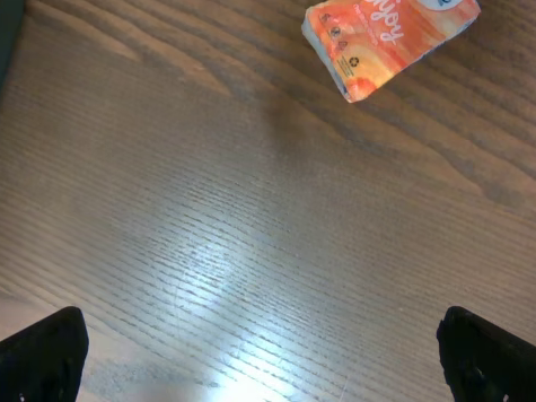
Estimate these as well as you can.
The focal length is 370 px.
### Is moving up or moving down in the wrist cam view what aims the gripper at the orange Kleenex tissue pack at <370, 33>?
up

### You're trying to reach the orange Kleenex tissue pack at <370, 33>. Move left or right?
right

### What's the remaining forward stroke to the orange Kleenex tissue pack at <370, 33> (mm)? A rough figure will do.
125

